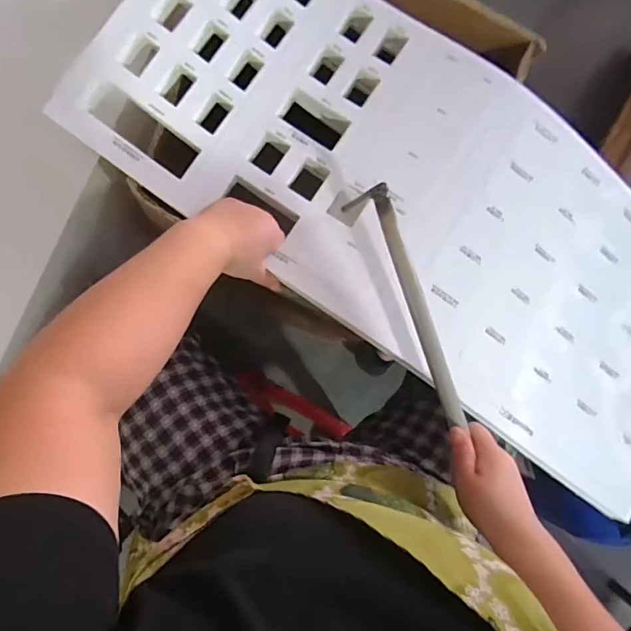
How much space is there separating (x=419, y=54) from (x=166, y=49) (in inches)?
11.78

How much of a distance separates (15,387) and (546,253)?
581 mm

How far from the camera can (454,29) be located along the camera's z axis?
24.15 inches

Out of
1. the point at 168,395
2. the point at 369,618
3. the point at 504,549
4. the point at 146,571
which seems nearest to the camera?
the point at 369,618

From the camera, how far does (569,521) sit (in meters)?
0.708

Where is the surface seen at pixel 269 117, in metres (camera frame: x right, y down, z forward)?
(-0.056, -0.230, 0.536)

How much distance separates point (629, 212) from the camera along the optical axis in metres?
0.630

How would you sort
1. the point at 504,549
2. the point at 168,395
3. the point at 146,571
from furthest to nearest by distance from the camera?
the point at 168,395
the point at 504,549
the point at 146,571

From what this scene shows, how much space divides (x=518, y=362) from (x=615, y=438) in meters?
0.181

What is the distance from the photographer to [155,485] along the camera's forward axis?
503mm

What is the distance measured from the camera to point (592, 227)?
61.0 centimetres

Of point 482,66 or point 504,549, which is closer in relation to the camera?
point 504,549

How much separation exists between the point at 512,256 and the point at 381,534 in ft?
1.337

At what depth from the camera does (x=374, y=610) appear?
236mm

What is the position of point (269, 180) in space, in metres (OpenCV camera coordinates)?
(-0.056, -0.155, 0.529)

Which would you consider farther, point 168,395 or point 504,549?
point 168,395

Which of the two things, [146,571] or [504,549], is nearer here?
[146,571]

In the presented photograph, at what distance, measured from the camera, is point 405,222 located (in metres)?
0.541

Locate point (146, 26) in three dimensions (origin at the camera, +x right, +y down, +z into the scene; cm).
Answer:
(-19.0, -31.9, 50.2)

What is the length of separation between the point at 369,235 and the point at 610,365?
0.364m

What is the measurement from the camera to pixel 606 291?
0.613 meters

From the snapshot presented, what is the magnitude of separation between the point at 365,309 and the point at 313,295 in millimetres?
62

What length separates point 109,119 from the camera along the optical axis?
1.956 ft
